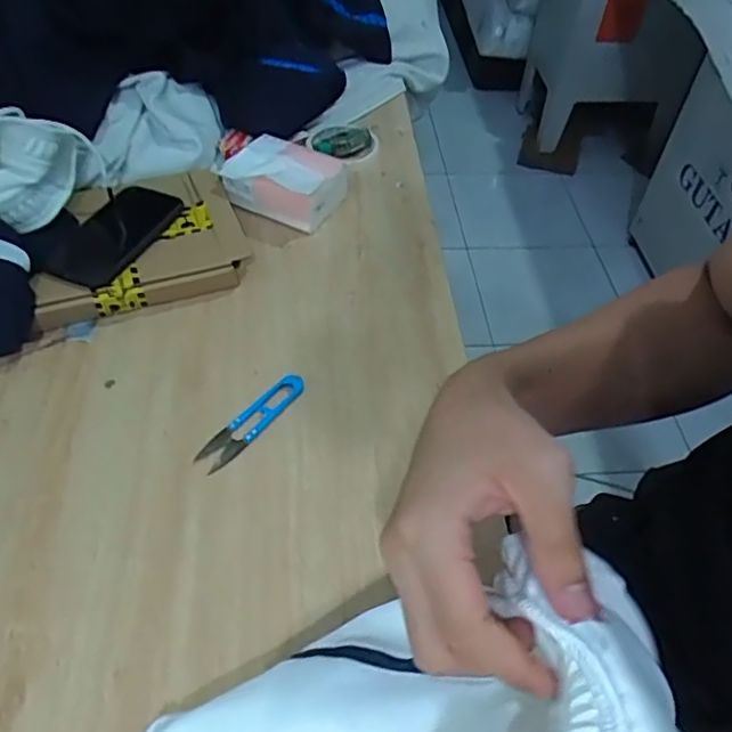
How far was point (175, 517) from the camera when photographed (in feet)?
1.729

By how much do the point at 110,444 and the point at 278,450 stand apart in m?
0.148

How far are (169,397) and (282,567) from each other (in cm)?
20.4

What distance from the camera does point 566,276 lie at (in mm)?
2066

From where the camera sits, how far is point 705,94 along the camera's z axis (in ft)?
5.384

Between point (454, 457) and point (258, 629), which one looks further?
point (258, 629)

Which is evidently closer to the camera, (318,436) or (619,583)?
(619,583)

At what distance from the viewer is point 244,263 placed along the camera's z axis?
27.33 inches

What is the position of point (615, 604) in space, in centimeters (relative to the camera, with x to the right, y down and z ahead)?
(11.2, 10.7, 29.2)

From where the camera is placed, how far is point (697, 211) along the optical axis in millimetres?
1674

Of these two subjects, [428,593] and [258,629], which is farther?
[258,629]

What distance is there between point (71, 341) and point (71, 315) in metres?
0.027

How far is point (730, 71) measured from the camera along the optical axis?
1260 mm

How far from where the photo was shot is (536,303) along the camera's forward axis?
2001 millimetres

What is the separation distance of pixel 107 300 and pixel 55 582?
0.920ft

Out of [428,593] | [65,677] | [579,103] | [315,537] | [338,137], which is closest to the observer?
[428,593]

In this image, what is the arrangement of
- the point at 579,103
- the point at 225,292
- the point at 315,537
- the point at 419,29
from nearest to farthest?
the point at 315,537
the point at 225,292
the point at 419,29
the point at 579,103

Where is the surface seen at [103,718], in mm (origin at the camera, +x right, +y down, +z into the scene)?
(-172, 232, 427)

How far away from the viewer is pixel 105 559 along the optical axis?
0.502 metres

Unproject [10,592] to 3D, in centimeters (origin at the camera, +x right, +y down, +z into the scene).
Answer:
(-26.0, 16.6, 47.7)

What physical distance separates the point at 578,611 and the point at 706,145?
5.609 feet

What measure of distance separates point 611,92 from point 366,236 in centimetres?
183.7

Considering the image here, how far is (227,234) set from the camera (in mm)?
729
